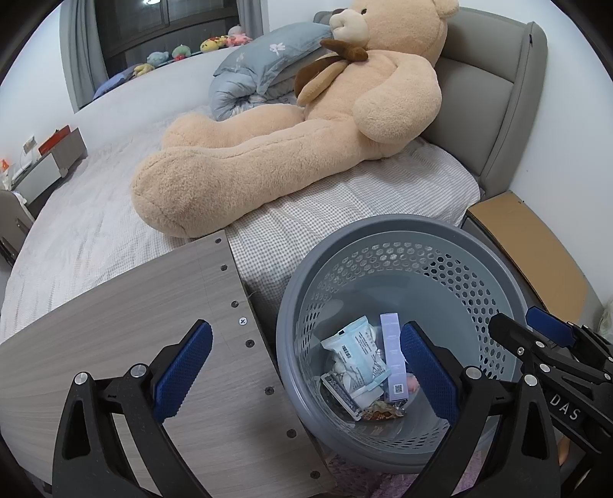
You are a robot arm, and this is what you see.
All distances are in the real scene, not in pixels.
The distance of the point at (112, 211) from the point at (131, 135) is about 103.8 cm.
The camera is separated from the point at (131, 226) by 47.2 cm.
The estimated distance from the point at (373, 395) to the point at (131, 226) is 64.6 cm.
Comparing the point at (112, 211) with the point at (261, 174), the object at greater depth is the point at (112, 211).
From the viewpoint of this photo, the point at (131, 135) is 107.5 cm away.
